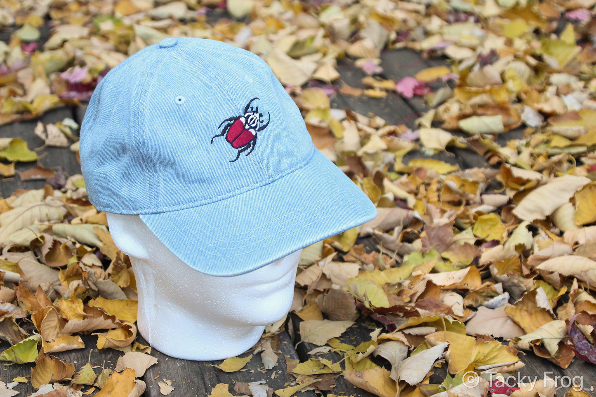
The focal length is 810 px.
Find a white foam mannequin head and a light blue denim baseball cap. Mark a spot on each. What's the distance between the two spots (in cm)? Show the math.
White foam mannequin head: at (200, 297), depth ≈ 64.3 cm
Light blue denim baseball cap: at (213, 158), depth ≈ 59.4 cm
Offset across the image ≈ 10.8 cm
Depth offset = 64.3 - 59.4 = 4.9 cm
Distance = sqrt(offset across the image^2 + depth offset^2) = sqrt(10.8^2 + 4.9^2) = 11.9 cm
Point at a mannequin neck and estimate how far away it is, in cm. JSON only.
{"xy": [187, 325], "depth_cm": 68.2}
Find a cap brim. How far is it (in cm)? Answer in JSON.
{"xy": [263, 221], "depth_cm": 60.0}
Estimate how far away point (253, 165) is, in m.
0.605
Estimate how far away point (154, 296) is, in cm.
67.9
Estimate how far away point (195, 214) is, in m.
0.598
